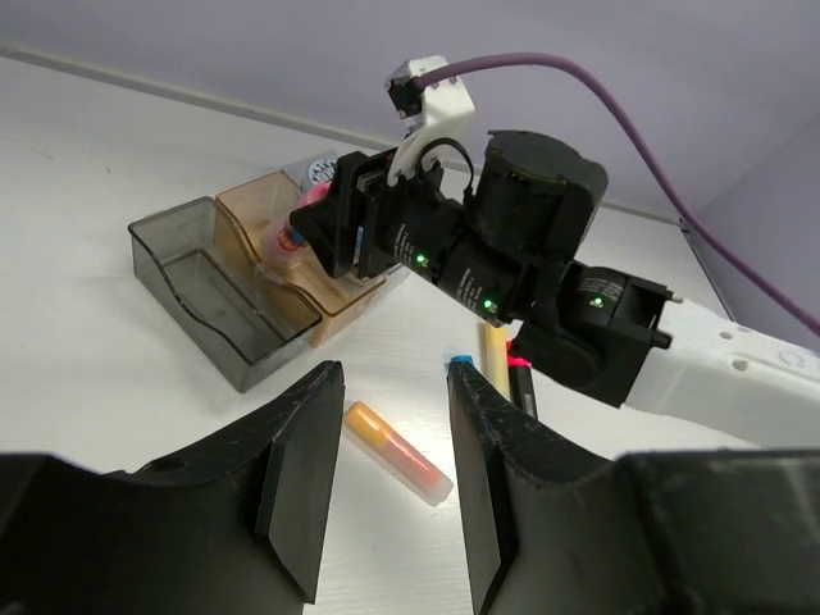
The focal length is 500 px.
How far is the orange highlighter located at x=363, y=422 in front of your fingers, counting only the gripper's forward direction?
approx. 5.0 inches
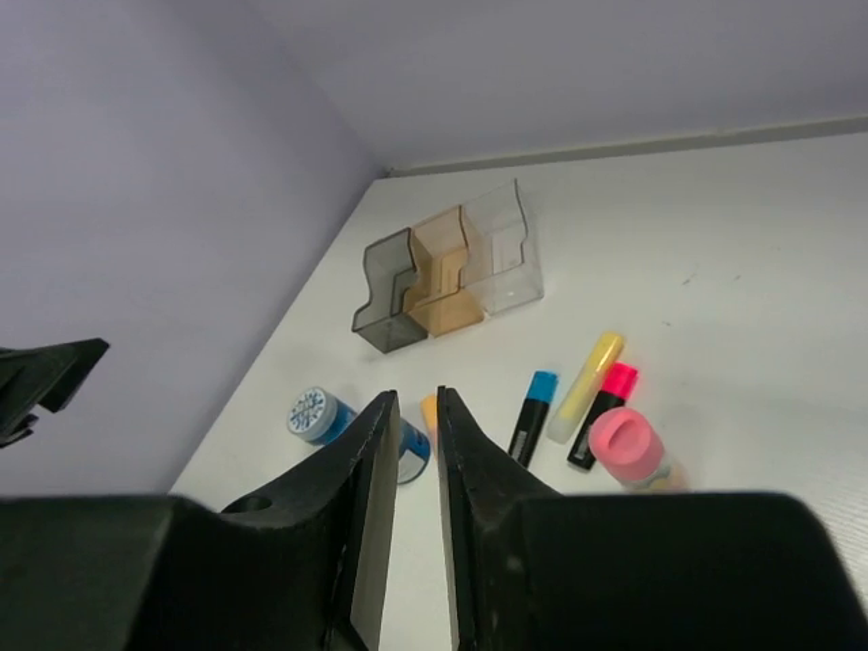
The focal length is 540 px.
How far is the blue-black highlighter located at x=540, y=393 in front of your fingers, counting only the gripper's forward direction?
approx. 8.4 inches
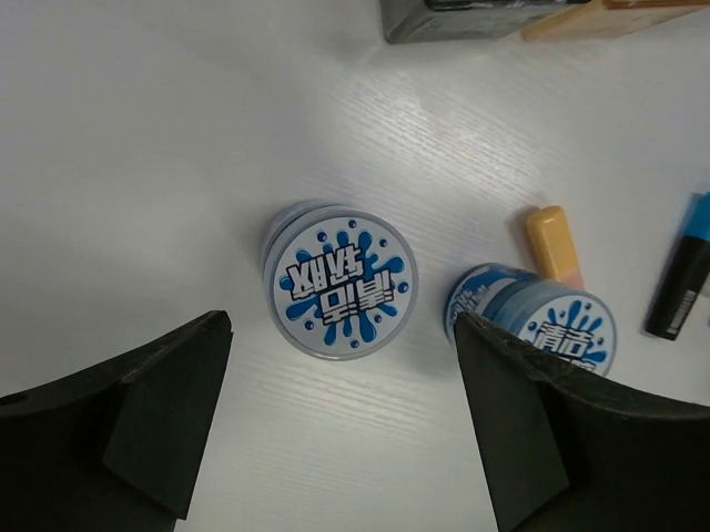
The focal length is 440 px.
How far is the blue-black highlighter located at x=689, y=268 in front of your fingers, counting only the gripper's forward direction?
approx. 4.2 inches
